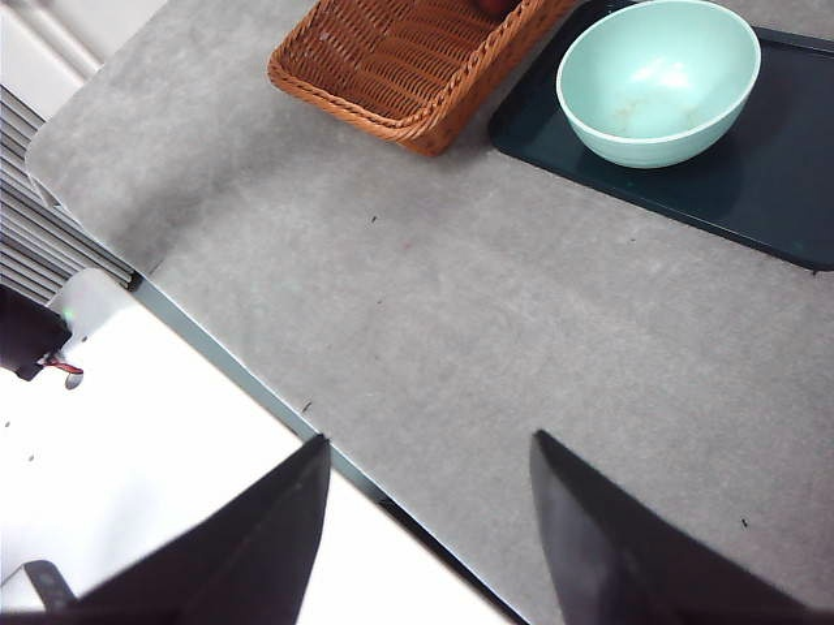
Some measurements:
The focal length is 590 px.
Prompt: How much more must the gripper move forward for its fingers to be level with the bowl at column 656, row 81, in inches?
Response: 13.6 in

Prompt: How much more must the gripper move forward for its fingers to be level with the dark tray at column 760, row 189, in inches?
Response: 10.5 in

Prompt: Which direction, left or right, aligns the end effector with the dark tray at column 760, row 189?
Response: right

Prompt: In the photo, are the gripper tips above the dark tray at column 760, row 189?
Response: no

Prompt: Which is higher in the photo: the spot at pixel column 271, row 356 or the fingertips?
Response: the spot at pixel column 271, row 356

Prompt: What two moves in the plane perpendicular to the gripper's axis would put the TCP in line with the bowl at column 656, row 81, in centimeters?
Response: right by 16.2 cm and up by 7.2 cm

